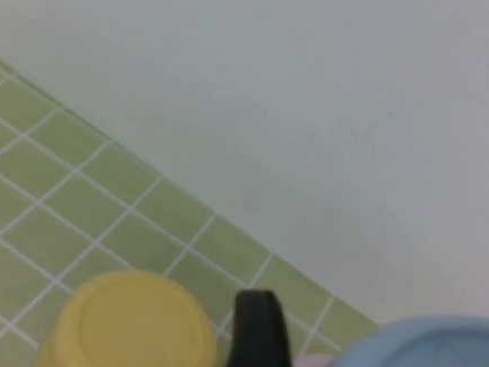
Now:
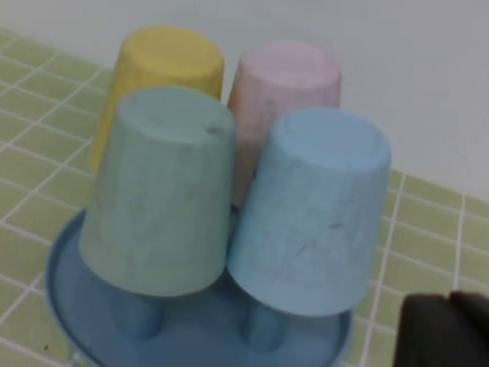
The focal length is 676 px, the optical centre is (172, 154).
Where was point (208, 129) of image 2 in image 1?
out of view
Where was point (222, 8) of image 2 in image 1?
[260, 140]
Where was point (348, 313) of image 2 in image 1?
out of view
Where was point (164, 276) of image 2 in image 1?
out of view
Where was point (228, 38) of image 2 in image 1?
[260, 174]
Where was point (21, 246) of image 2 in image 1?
out of view
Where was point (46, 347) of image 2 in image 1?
out of view
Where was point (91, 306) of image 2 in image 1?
out of view
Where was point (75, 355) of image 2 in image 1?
out of view
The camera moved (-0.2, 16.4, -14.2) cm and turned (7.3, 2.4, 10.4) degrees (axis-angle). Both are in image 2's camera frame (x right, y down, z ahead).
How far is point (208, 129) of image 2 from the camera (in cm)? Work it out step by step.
Same point in image 1: out of view, so can't triangulate
Depth by eye ≈ 31.1 cm
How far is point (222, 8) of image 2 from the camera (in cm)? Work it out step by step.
Same point in image 1: (260, 140)
Lens distortion: small
With the camera's turn undone = (260, 140) rotated by (-7.3, -2.4, -10.4) degrees = (236, 213)
Parallax in y = 213 - 8 = 205 px
Pixels from centre = 213 - 154 = 59 px
Depth = (focal length × move down - pixels from centre × move ahead) / parallax = (676 × 16.4 - 59 × (-14.2)) / 205 = (11086.4 - (-837.8)) / 205 = 11924.2 / 205 = 58.2 cm
